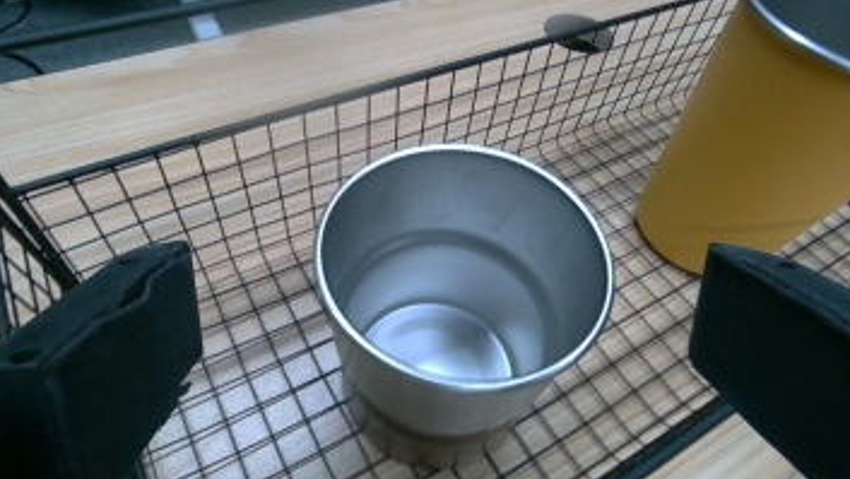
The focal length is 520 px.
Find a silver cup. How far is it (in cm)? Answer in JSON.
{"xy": [465, 268], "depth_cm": 20.2}
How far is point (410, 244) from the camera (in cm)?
19.1
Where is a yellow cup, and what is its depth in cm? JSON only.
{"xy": [786, 140], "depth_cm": 17.3}
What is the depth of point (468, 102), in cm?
31.1
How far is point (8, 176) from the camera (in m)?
0.253
